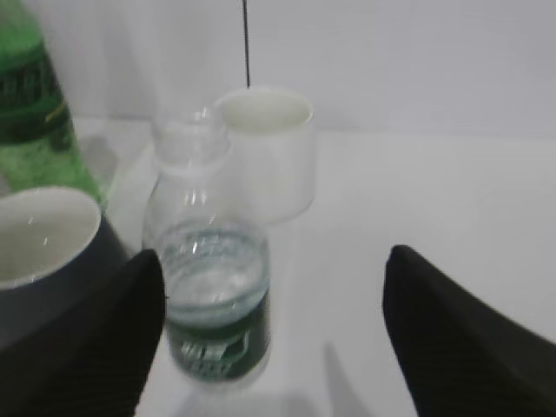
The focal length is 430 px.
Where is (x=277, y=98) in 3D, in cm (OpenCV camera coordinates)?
(-0.2, -8.2, 37.2)

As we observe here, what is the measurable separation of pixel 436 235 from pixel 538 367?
28.0 cm

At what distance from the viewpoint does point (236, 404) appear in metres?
0.234

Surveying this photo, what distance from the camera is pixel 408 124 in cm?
45.9

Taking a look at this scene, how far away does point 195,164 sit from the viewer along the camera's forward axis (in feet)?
0.516

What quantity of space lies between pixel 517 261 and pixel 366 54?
0.230m

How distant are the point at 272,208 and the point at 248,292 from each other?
152 millimetres

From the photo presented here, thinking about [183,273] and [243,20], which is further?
[243,20]

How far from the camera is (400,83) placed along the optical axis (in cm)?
43.3

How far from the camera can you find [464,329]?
7.8cm

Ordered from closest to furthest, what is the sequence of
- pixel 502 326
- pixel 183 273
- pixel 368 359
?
pixel 502 326 → pixel 183 273 → pixel 368 359

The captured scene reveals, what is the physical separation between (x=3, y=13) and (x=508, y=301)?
1.188 feet

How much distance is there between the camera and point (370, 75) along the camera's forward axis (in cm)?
43.1

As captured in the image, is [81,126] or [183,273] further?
[81,126]

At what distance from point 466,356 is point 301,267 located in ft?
0.769

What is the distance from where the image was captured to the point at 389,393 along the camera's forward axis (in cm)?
23.9

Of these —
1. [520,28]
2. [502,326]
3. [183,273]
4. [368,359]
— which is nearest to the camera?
[502,326]

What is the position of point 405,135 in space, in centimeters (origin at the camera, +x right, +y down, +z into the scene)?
(13.3, -6.1, 45.4)

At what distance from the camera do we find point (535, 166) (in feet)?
1.338

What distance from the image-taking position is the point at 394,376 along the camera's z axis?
0.809 feet

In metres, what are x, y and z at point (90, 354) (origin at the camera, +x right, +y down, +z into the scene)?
(-0.033, 0.028, 0.075)

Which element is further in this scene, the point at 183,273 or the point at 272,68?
the point at 272,68
